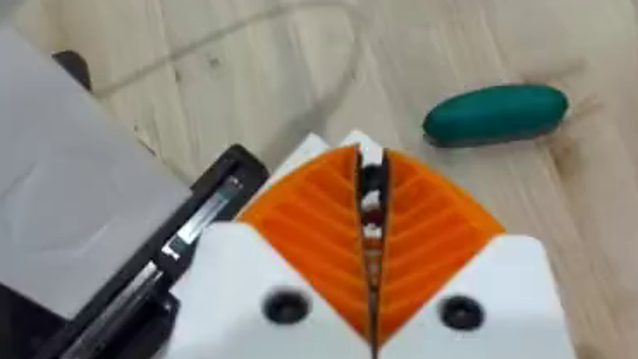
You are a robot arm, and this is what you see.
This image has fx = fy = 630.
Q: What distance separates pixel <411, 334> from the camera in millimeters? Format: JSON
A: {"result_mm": 113}
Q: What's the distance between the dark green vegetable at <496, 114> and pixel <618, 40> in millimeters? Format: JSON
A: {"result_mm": 115}
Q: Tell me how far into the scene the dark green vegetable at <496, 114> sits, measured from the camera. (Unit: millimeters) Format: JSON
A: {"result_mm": 387}
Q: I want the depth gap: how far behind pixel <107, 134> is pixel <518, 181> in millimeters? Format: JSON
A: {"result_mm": 216}
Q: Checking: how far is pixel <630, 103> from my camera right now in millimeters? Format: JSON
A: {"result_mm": 407}
